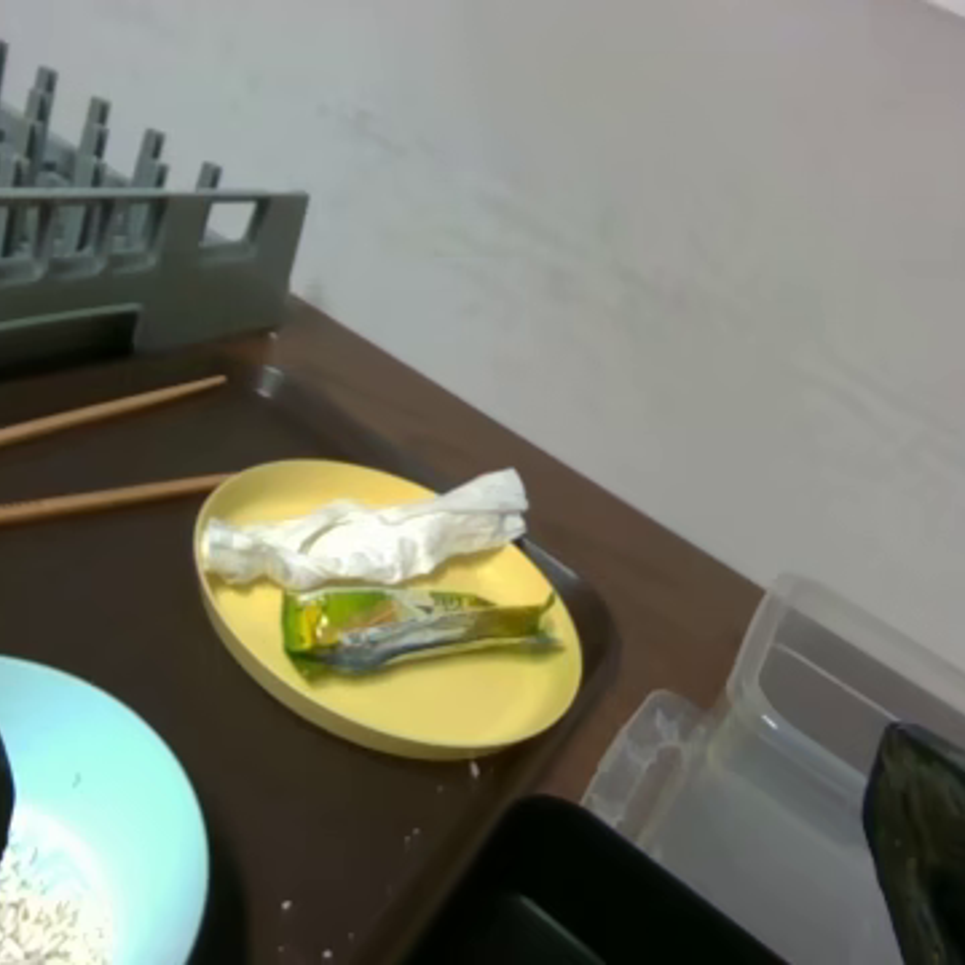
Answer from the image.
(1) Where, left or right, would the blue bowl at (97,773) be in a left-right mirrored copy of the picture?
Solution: right
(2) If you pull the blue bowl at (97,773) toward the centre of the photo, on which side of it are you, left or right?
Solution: right
